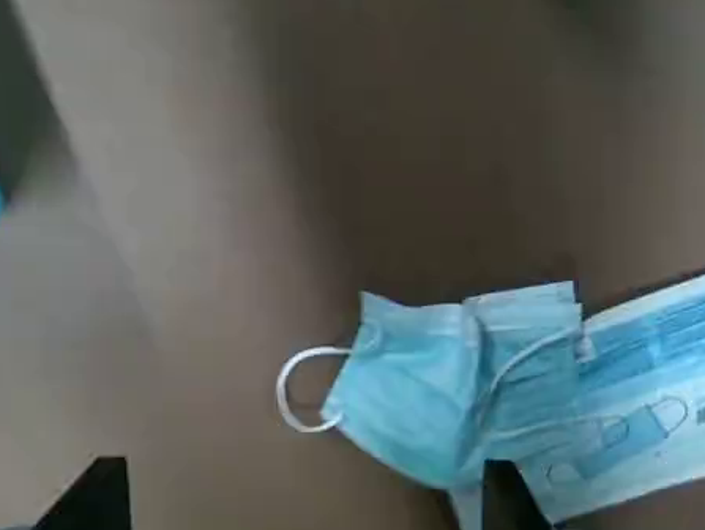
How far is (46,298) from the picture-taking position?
12.62 inches

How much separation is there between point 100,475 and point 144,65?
0.701 ft

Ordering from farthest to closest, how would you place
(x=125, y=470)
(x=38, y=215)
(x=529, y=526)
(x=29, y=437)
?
1. (x=29, y=437)
2. (x=38, y=215)
3. (x=125, y=470)
4. (x=529, y=526)

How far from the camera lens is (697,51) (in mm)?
304

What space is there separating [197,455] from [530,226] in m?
0.234

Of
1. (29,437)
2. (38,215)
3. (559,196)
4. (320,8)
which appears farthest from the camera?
(29,437)

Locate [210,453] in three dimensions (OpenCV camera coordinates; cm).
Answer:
(-8.5, 11.3, 36.4)

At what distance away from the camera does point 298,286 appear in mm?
331

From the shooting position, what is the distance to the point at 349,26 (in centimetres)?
28.6

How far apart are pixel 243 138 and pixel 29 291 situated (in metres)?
0.141

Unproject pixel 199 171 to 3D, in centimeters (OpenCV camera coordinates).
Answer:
(-7.6, -4.7, 30.4)

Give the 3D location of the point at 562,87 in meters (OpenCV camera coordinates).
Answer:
(0.104, -0.088, 0.305)

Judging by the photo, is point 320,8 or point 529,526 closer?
point 529,526

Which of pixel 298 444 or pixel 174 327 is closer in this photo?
pixel 174 327

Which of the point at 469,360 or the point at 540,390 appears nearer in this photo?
the point at 469,360

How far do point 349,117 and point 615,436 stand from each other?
245 mm

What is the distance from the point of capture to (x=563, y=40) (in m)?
0.297

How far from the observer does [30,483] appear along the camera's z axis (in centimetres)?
36.1

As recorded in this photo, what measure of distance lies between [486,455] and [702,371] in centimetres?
13.7

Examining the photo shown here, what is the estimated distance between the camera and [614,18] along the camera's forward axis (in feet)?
0.969

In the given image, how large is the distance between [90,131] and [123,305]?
92mm

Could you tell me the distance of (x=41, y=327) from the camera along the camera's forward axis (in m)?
0.326

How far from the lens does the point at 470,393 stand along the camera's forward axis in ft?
1.030
